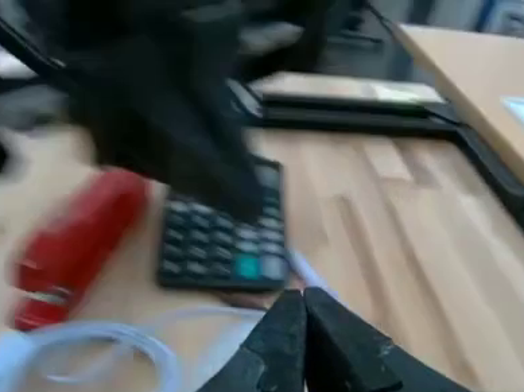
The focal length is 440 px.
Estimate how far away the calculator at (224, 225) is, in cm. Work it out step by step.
Actual size ≈ 11.1 cm
Edges: (162, 225), (284, 225)
Size in the image = 284 − 162 = 122 px
Distance = focal length × actual size / size in the image = 440 × 11.1 / 122 = 40.0 cm
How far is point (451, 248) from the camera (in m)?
0.452
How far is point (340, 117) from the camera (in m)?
0.601
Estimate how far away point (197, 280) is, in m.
0.364
